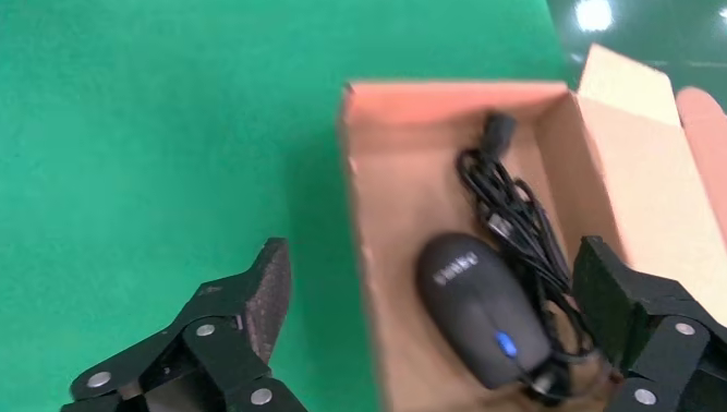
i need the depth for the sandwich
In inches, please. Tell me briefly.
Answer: I don't see a sandwich.
Estimate the distance from the camera to the point at (494, 48). In inches, please. Tell me briefly.
Answer: Roughly 16.5 inches.
How far off is the point at (485, 366) from whoever took this picture, in inches? Tell me briefly.
Answer: Maybe 11.2 inches.
Locate the mouse and estimate the distance from the camera (inches).
Answer: (480, 309), 11.2 inches
